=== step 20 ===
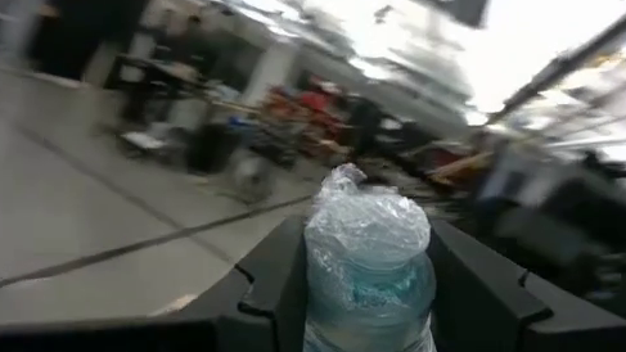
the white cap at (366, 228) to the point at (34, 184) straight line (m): 3.27
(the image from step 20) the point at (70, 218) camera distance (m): 2.63
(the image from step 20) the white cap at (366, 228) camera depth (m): 0.09
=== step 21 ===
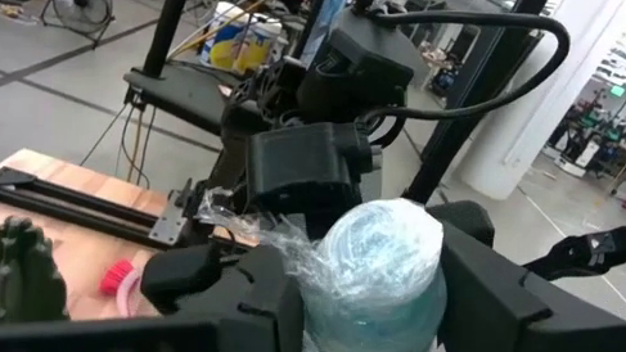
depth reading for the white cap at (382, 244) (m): 0.09
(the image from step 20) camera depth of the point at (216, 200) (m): 4.03
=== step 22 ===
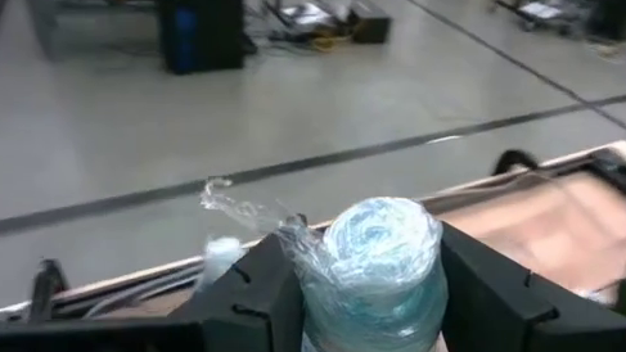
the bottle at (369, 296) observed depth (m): 0.08
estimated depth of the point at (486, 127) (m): 2.37
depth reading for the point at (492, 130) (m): 2.34
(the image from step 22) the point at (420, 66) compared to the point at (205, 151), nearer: point at (205, 151)
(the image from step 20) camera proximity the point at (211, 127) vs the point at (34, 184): point at (34, 184)
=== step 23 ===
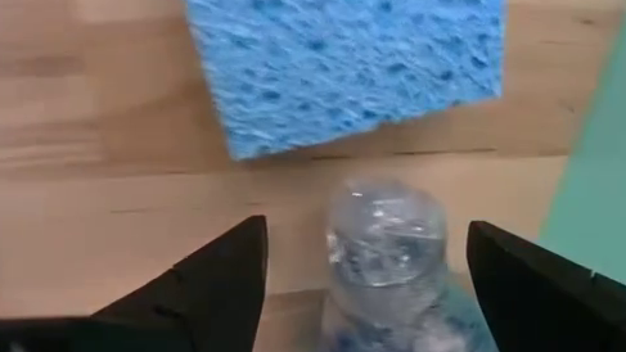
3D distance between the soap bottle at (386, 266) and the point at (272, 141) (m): 0.05
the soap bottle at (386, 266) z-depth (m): 0.10
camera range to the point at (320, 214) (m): 0.12
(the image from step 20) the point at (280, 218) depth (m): 4.30
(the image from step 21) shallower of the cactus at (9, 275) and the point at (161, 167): cactus at (9, 275)
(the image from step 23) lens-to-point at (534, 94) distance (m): 0.11
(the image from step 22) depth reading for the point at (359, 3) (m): 3.27
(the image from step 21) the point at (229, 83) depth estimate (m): 1.28
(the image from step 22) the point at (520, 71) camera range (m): 3.05
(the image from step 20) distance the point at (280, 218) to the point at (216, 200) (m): 0.68
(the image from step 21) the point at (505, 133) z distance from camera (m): 3.96
